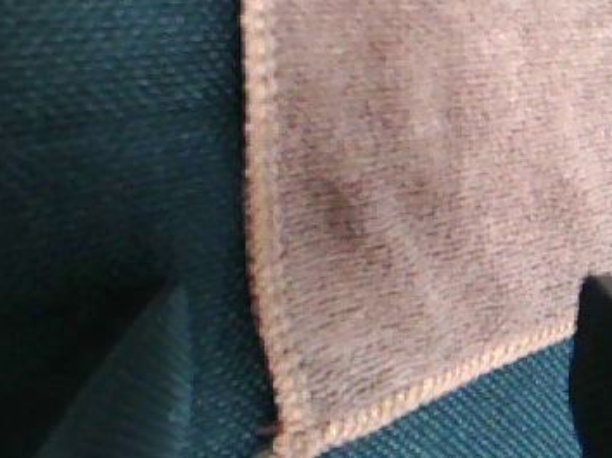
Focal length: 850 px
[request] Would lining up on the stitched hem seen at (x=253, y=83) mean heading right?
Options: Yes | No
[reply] No
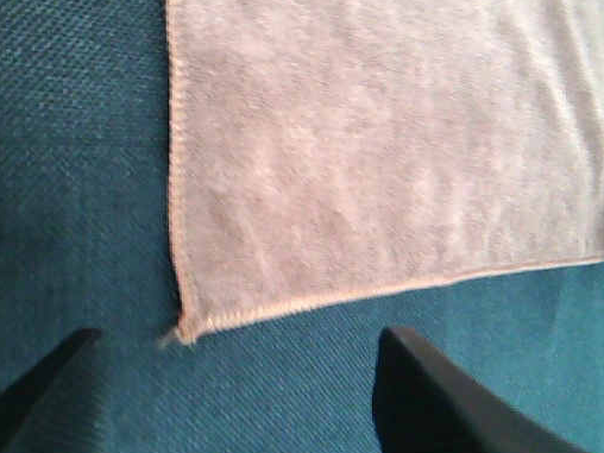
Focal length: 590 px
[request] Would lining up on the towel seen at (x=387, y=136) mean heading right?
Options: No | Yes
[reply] Yes
